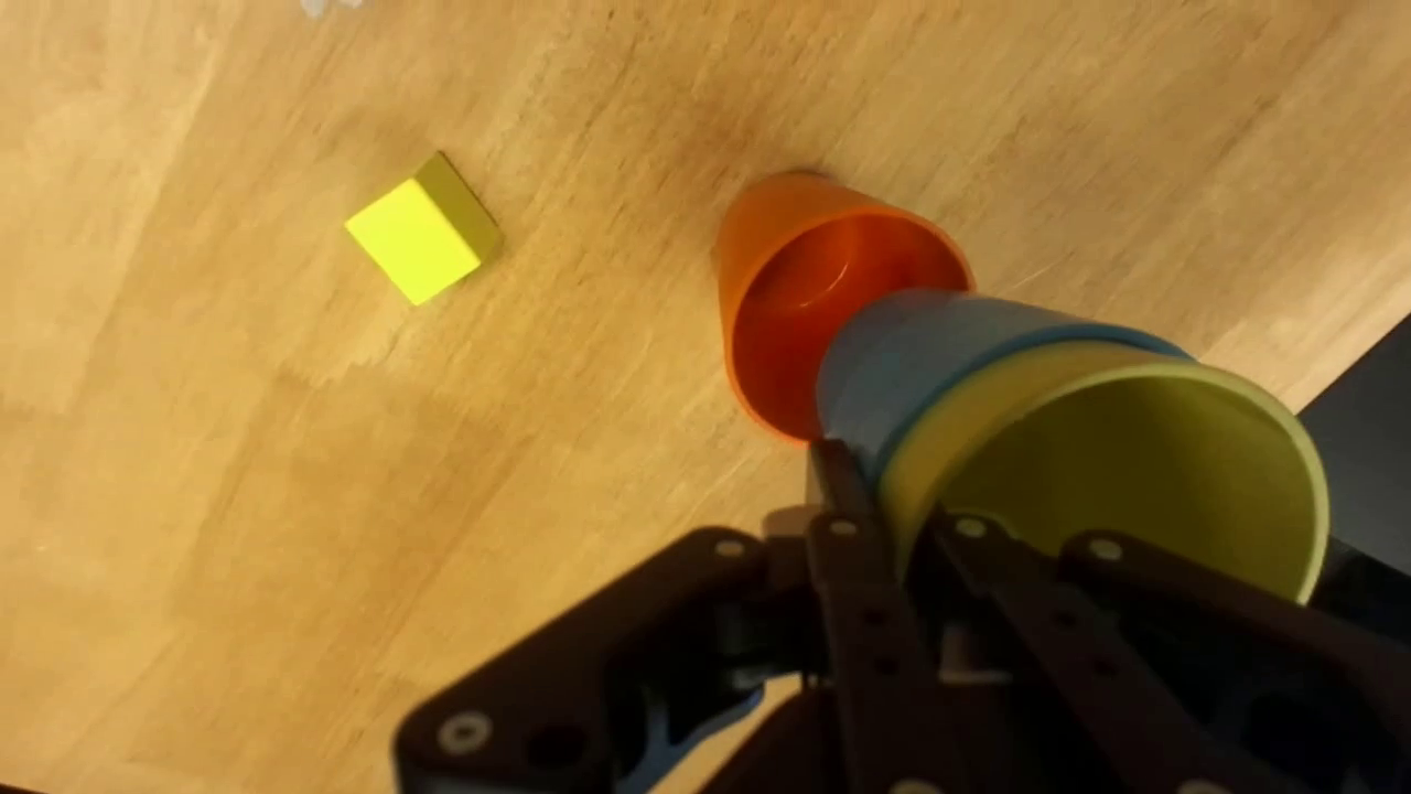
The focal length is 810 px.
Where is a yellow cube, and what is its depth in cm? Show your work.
Location: (418, 237)
Endpoints: (381, 269), (476, 196)
Apparent span = sqrt((476 - 381)^2 + (269 - 196)^2) = 120 px
Actual span: about 4.1 cm
Distance = focal length * actual span / apparent span = 810 * 4.1 / 120 = 27.7 cm
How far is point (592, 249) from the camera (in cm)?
30.0
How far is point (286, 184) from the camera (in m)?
0.273
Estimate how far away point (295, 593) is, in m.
0.358
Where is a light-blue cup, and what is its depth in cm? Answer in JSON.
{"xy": [915, 343], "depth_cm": 17.1}
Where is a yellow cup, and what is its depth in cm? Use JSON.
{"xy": [1148, 475], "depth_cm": 17.9}
